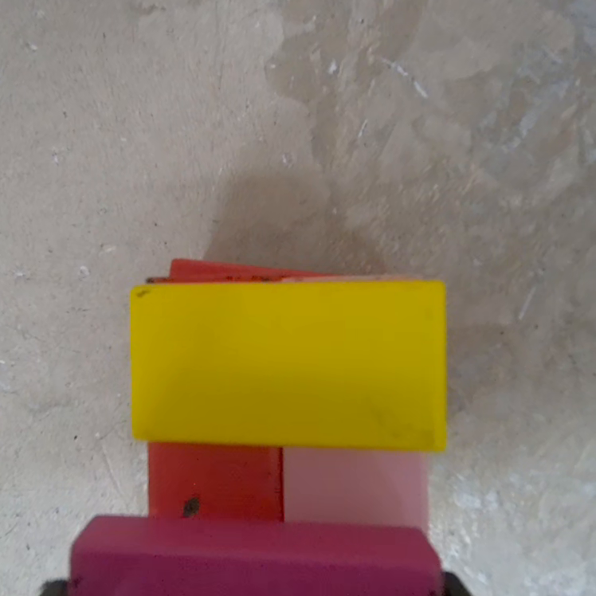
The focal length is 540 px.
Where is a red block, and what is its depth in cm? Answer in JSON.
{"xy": [214, 484], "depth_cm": 11.4}
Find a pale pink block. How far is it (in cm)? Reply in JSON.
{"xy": [355, 488], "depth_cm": 10.9}
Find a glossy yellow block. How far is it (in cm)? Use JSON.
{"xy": [289, 366], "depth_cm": 9.7}
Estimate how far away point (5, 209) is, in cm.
17.3
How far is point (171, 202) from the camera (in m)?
0.164
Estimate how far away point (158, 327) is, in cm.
10.1
